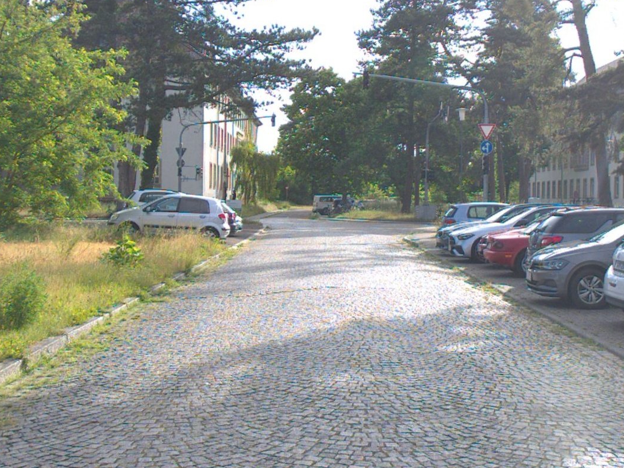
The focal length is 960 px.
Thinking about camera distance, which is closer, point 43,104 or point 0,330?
point 0,330

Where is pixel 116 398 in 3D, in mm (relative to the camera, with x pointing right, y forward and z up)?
(-1543, 7591, -1236)

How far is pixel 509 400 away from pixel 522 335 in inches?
154

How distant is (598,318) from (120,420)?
28.2 feet

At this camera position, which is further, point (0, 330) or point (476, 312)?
point (476, 312)

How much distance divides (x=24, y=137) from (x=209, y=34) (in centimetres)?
2191

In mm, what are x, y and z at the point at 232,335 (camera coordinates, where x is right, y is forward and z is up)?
(-914, 11062, -1108)

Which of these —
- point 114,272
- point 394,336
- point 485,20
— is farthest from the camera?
point 485,20

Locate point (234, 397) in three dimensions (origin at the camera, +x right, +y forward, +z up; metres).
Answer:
(-0.61, 7.51, -1.21)

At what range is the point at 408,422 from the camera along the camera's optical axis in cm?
679

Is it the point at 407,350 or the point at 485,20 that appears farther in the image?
the point at 485,20

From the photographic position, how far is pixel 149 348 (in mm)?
10016

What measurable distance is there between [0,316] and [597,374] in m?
6.07

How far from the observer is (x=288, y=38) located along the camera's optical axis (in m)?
49.2

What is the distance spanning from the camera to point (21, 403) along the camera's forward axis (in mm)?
7654

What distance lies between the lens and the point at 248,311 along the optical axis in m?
13.0

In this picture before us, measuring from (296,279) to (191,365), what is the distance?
9.30m

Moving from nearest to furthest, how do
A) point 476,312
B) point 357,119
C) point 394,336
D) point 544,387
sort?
1. point 544,387
2. point 394,336
3. point 476,312
4. point 357,119

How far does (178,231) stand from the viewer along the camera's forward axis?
2948 cm

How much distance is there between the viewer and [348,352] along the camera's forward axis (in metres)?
9.65

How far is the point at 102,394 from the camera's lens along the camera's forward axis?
7678 millimetres

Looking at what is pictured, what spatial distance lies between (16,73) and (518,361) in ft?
71.6

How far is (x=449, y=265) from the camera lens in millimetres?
24029
